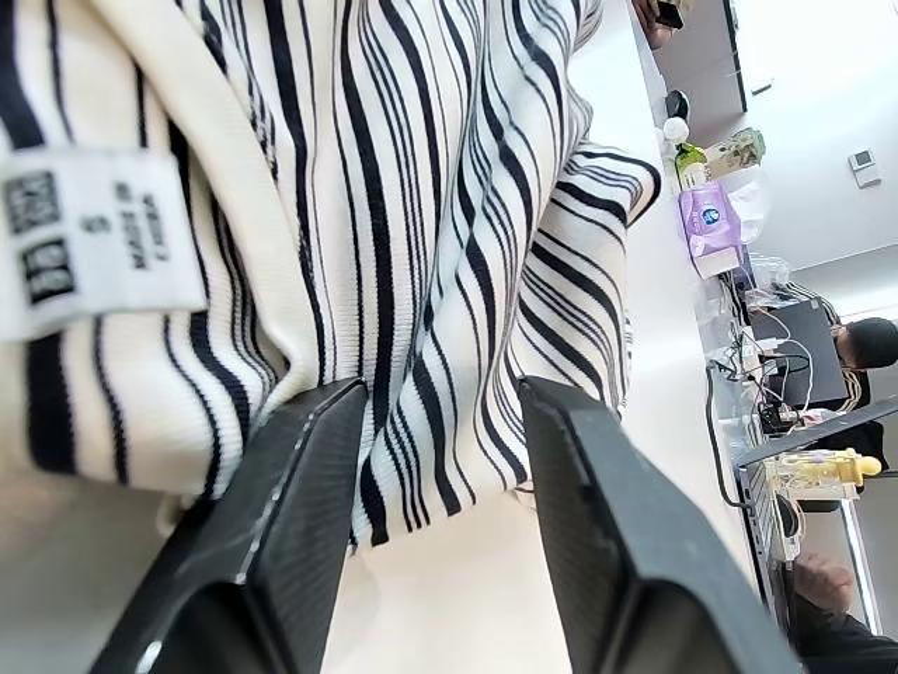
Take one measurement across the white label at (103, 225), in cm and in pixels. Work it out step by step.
True span ≈ 2.3 cm
Edges: (103, 148), (103, 312)
Span in pixels = 312 - 148 = 164 px
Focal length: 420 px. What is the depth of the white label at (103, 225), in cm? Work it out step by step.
Distance = focal length · true span / span in pixels = 420 · 2.3 / 164 = 5.9 cm
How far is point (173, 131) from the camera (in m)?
0.066
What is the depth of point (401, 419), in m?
0.104
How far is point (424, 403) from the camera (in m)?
0.105
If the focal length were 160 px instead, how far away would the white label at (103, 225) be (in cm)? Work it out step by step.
Distance = focal length · true span / span in pixels = 160 · 2.3 / 164 = 2.2 cm
